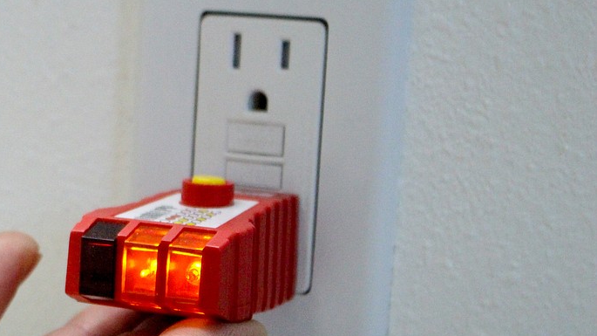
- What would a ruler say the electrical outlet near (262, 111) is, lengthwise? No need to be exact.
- 3 inches.
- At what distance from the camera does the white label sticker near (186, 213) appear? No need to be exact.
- 14 inches.
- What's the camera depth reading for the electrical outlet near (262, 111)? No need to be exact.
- 15 inches.
